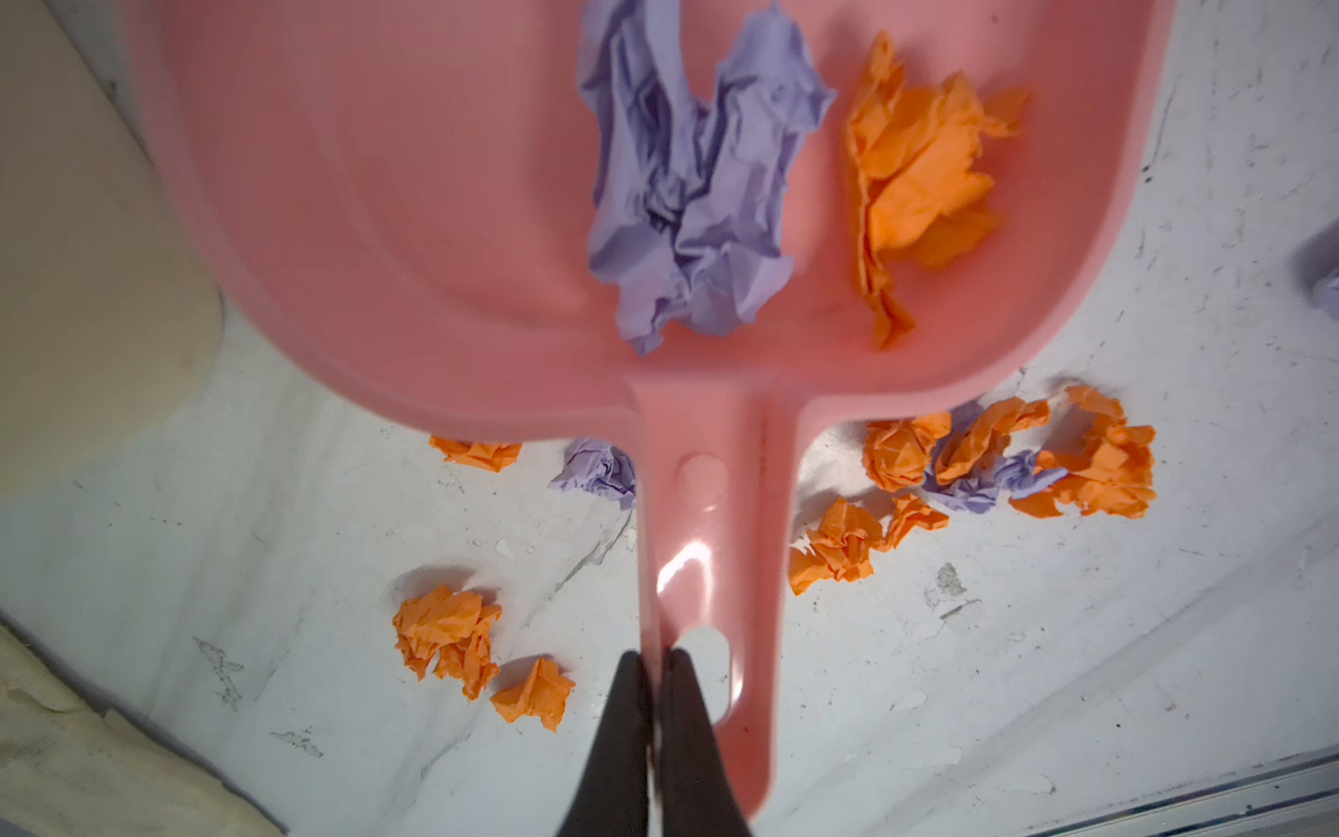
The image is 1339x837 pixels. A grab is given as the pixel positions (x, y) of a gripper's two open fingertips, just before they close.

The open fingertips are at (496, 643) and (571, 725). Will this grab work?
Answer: No

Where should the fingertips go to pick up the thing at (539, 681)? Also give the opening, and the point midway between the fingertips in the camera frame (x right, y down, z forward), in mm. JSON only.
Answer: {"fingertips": [[485, 695], [587, 681]], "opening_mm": 52, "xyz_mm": [-59, 126, 231]}

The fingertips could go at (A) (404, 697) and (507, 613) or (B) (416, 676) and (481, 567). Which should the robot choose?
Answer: B

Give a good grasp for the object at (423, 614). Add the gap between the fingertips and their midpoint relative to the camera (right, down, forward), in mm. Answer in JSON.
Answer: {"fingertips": [[406, 672], [501, 573]], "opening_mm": 78, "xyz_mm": [-94, 90, 215]}

